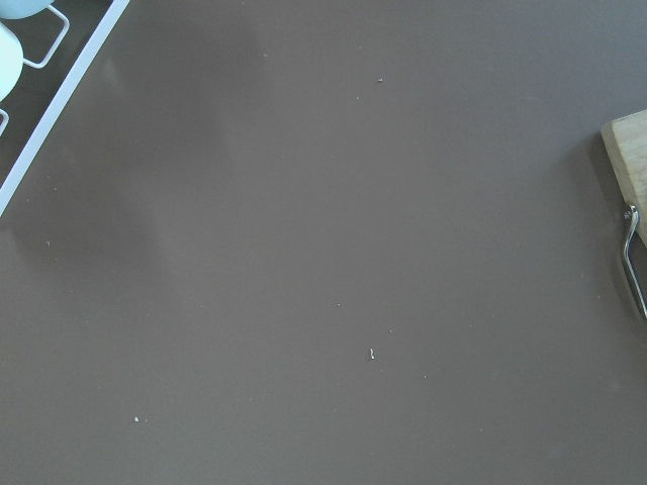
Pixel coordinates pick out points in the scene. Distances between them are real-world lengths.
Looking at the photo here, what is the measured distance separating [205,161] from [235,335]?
0.14 m

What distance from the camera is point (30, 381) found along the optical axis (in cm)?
36.3

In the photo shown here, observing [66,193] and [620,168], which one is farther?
[66,193]

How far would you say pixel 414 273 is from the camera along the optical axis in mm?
352

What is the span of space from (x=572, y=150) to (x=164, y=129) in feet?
1.01

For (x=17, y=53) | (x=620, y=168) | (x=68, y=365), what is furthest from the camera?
(x=68, y=365)

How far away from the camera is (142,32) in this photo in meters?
0.37

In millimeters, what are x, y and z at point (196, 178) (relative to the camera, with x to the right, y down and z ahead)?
(-98, -51, 361)

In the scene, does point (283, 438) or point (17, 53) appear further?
point (283, 438)

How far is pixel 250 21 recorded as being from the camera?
1.188ft

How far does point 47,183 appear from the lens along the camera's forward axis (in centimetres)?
36.6

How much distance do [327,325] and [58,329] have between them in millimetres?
208

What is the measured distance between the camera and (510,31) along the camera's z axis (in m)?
0.35

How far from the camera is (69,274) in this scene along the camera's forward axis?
0.36 m

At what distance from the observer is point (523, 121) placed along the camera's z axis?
1.151ft

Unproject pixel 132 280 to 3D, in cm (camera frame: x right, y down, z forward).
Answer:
(-14.7, 2.7, 36.1)

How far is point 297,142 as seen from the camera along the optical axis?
1.175 ft

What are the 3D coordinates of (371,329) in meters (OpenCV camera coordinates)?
(0.036, 0.063, 0.352)

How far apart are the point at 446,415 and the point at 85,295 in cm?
28.8

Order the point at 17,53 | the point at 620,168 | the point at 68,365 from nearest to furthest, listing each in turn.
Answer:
the point at 17,53, the point at 620,168, the point at 68,365

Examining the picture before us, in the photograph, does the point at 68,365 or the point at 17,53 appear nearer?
the point at 17,53

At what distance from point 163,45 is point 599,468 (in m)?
0.46

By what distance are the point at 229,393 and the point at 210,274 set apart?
0.300 ft
